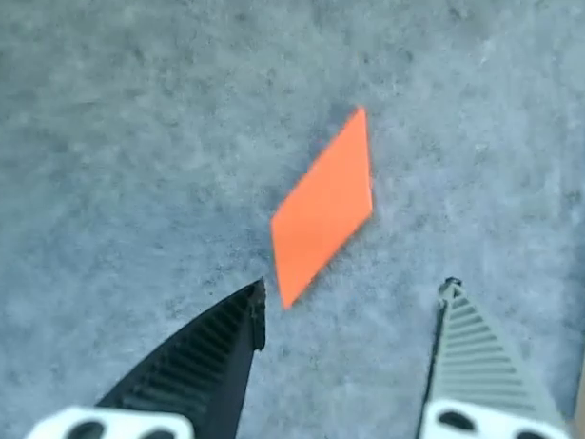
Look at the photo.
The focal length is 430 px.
At what distance from the camera does point [89, 318] appear?
About 17.7 cm.
Say the depth of the orange parallelogram located at [322, 208].
About 14.6 cm.
depth from camera for point [320, 333]
About 16.6 cm.
Point [358, 177] vs point [49, 360], which is nearer the lens?
Point [358, 177].
Estimate the camera's range to point [174, 177].
About 15.8 cm.
